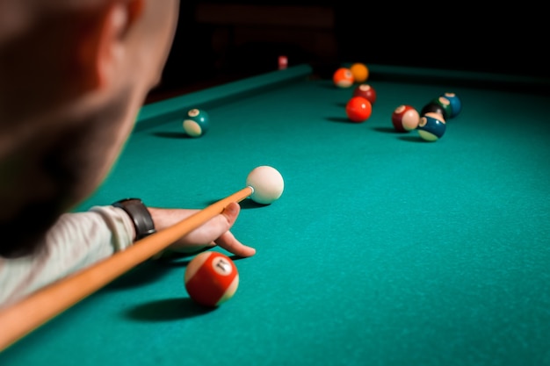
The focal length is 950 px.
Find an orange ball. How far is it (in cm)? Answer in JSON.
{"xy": [211, 278], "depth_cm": 101.4}
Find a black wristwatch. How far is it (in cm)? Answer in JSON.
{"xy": [138, 216], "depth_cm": 113.6}
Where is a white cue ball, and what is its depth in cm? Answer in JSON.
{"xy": [265, 184], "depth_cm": 131.3}
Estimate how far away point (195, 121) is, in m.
1.744
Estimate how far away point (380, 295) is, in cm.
105.8
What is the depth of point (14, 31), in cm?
53.5
